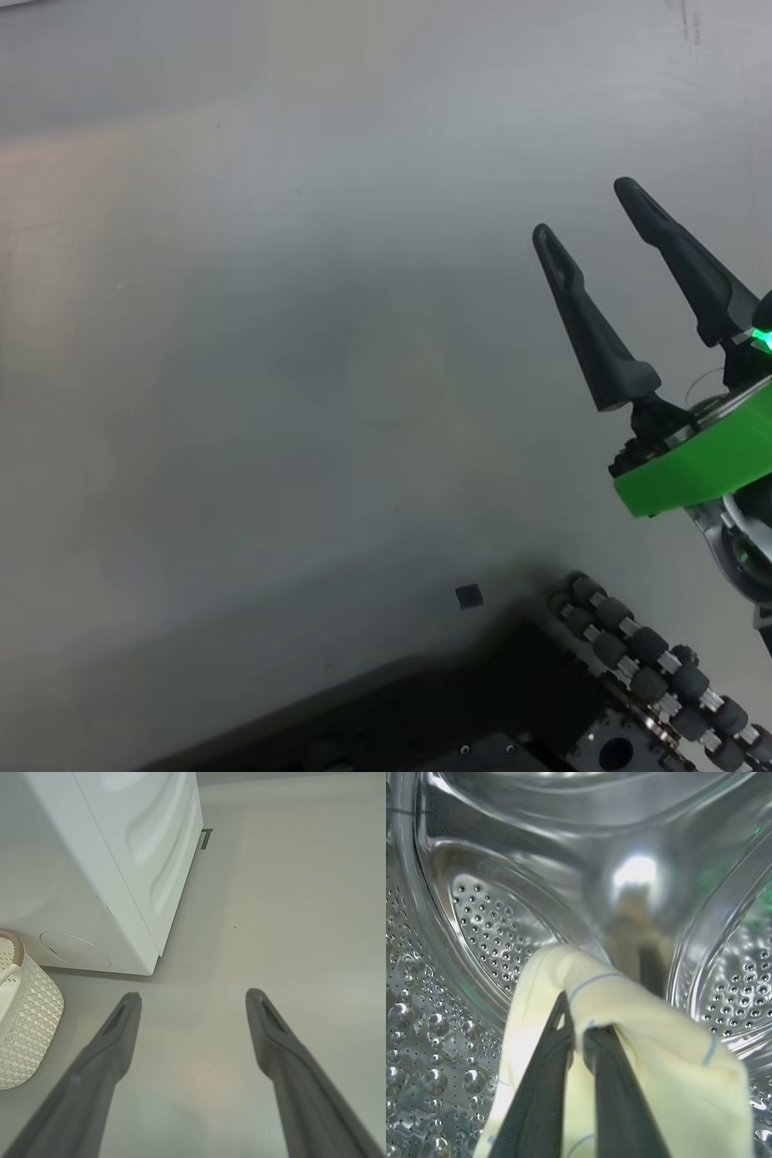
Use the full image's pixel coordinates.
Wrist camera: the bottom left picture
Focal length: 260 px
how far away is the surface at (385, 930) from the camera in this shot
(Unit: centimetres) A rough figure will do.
43 centimeters

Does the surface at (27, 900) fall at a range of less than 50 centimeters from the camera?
yes

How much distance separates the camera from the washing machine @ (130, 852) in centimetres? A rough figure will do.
34 centimeters

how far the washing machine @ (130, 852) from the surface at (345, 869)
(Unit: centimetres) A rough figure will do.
42 centimeters

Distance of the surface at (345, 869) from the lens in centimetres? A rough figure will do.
51 centimeters

